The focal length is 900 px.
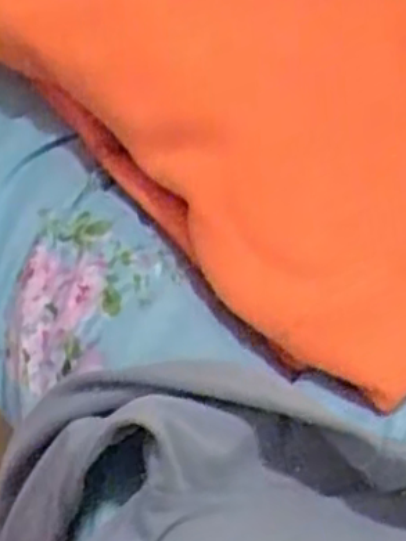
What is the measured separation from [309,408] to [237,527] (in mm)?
58

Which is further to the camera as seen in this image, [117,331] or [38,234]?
[38,234]

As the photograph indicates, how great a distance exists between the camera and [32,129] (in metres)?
0.570

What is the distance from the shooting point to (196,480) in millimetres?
364

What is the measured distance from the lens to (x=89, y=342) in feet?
1.506

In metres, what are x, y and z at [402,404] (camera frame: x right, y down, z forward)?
(0.097, 0.065, 0.430)

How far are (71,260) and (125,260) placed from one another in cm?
3.4

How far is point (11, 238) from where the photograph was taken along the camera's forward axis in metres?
0.524

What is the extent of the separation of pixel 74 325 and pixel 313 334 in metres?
0.124

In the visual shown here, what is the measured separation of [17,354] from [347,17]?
0.303m

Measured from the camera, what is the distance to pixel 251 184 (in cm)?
46.8

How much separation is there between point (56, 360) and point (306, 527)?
16.6 centimetres

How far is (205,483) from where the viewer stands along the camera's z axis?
0.366 metres

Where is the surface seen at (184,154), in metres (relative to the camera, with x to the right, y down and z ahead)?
(-0.010, -0.061, 0.491)

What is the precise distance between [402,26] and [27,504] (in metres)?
0.385

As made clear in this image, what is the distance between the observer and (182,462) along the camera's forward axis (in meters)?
0.361

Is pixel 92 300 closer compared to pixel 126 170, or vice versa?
pixel 92 300

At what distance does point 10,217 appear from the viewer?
536mm

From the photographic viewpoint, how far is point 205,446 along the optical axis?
36.8cm

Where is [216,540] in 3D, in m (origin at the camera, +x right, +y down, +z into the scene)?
(0.006, 0.110, 0.355)

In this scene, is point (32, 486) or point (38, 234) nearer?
point (32, 486)
